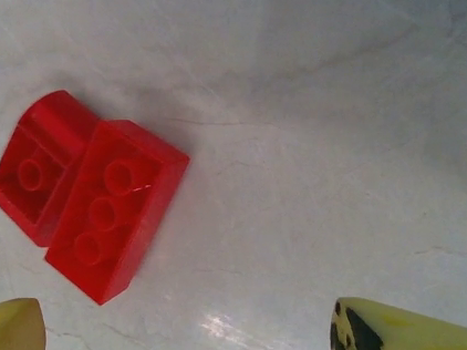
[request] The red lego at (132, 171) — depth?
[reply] 152 millimeters
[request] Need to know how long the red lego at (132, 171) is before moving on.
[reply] 65 millimeters
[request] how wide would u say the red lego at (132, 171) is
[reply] 34 millimeters
